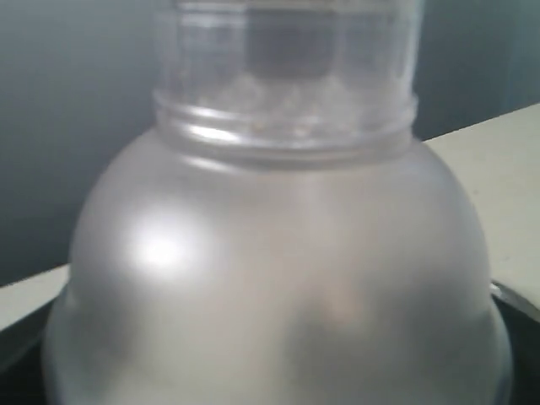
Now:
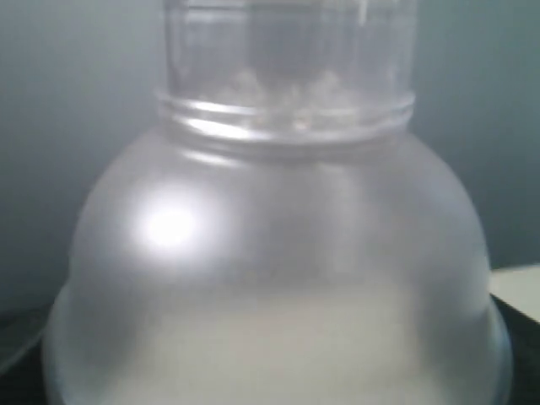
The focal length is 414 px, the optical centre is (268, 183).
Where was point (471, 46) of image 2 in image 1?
out of view
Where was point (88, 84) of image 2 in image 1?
out of view
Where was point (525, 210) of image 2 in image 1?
[466, 95]
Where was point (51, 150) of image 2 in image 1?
out of view
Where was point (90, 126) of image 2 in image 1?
out of view
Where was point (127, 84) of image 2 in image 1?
[18, 40]
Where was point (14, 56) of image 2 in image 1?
out of view
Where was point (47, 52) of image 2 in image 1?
out of view
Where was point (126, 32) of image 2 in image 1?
out of view
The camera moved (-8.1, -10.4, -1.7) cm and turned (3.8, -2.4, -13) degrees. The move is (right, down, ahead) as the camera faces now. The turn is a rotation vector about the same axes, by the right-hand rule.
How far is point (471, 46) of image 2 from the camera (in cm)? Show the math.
Same point in image 1: out of view, so can't triangulate
Depth ≈ 88.5 cm
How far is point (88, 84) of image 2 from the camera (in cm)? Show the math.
Same point in image 1: out of view, so can't triangulate
Depth ≈ 77.1 cm
